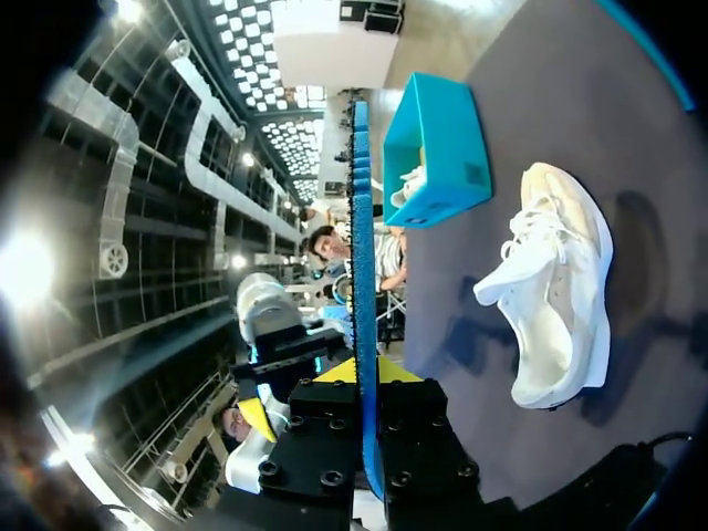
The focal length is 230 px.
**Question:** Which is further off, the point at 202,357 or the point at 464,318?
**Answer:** It's the point at 202,357.

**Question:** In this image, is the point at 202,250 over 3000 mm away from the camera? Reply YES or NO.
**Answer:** YES

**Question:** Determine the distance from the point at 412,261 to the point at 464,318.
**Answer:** Best guess: 416 mm.

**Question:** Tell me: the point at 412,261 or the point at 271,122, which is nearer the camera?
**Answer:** The nearer one is the point at 412,261.

